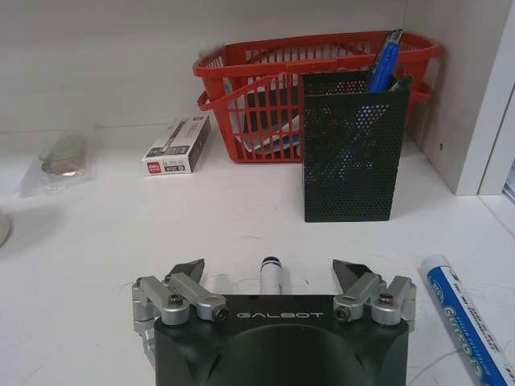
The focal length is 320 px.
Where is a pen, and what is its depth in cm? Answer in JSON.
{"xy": [271, 277], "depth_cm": 21.3}
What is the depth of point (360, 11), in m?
0.414
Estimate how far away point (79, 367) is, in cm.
18.0
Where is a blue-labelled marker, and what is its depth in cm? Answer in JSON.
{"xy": [459, 309], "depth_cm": 17.2}
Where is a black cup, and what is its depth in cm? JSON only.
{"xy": [348, 145], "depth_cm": 23.2}
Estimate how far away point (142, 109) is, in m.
0.525
